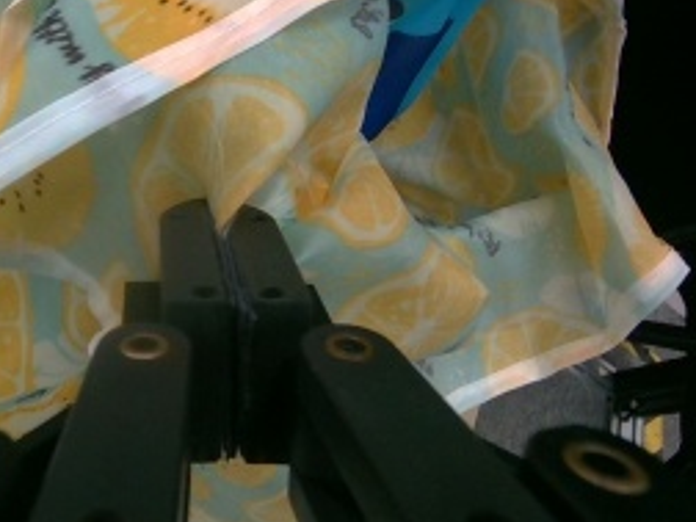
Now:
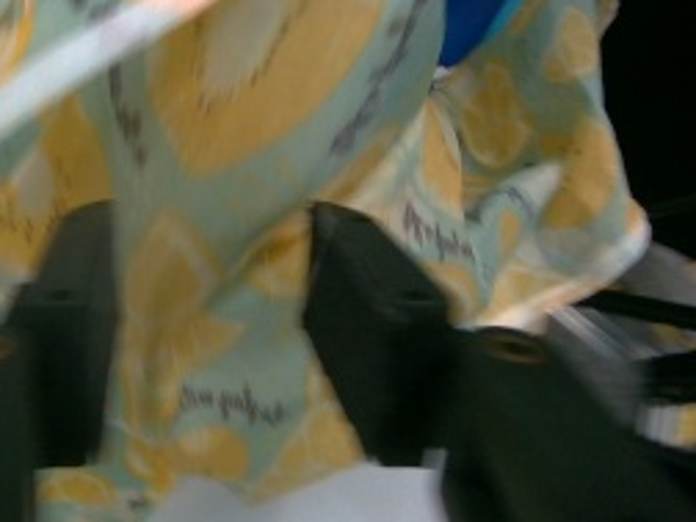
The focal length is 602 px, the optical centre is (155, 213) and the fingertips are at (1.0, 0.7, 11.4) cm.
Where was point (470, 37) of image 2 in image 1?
[389, 109]
